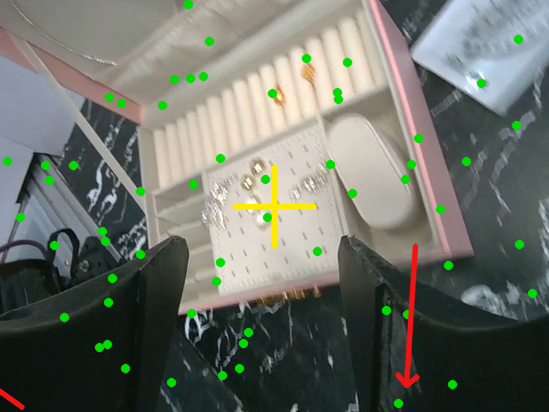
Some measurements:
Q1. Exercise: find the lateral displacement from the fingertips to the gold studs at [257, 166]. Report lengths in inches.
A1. 0.3 in to the left

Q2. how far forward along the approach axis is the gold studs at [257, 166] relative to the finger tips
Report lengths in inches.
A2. 4.6 in

